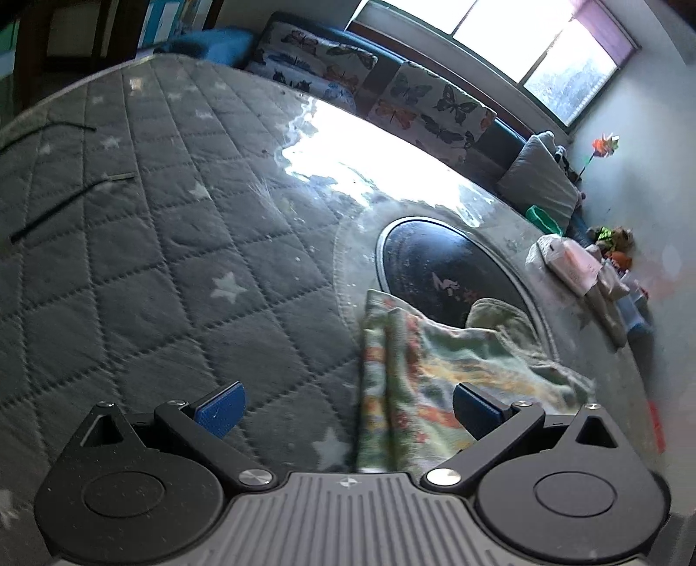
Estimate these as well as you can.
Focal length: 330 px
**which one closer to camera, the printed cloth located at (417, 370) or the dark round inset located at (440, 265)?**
printed cloth

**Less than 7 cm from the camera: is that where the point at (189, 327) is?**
No

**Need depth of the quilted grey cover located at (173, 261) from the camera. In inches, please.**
8

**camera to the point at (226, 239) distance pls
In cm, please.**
22

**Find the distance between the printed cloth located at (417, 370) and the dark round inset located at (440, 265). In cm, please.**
16

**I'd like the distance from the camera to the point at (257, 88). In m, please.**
0.42

